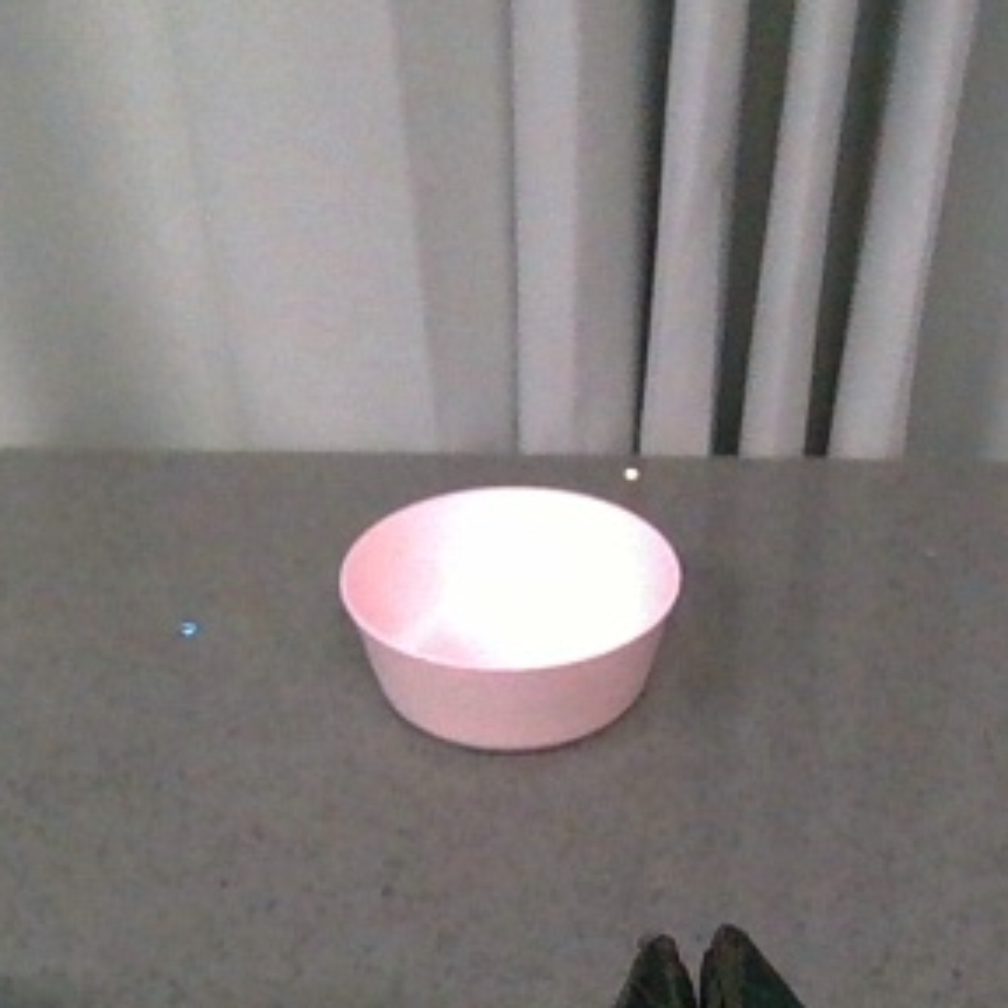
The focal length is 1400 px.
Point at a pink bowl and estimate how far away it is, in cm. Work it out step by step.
Pixel: (512, 607)
Edges: (355, 619), (663, 619)
Size in pixels = 663 - 355 = 308 px
Physical size: about 11.1 cm
Distance from the camera = focal length * physical size / size in pixels = 1400 * 11.1 / 308 = 50.5 cm
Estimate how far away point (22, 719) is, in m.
0.498
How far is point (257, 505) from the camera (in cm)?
62.9
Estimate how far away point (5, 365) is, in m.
0.670
